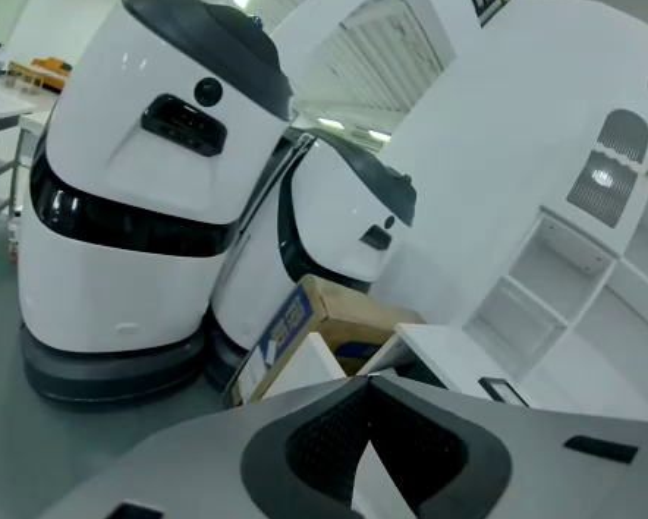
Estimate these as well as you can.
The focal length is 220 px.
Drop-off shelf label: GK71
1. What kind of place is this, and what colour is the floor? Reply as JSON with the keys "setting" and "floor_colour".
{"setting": "indoor room", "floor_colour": "grey-green"}
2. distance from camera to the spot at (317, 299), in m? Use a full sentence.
Measured from the camera, the spot at (317, 299) is 0.488 m away.
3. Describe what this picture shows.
A tilted indoor view shows two large white and black machines standing by a wall, with a cardboard box, white shelving and part of a grey and black device in the foreground.
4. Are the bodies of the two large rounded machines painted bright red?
No, their bodies are mostly white with black or dark grey parts.
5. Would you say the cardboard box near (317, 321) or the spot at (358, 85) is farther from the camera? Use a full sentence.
From the camera's viewpoint, the farther of the cardboard box near (317, 321) and the spot at (358, 85) is the spot at (358, 85).
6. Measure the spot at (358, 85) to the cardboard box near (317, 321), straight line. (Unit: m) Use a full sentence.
The straight-line distance between the spot at (358, 85) and the cardboard box near (317, 321) is 3.850 m.
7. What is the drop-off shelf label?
GK71
